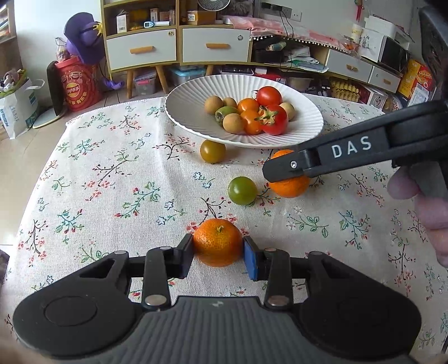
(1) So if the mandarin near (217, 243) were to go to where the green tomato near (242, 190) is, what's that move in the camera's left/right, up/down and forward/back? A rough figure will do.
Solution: 2 cm to the right, 3 cm up, 5 cm forward
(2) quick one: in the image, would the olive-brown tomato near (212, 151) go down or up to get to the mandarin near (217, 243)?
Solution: down
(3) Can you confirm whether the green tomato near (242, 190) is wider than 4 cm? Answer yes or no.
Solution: no
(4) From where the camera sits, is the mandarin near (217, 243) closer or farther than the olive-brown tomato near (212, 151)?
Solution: closer
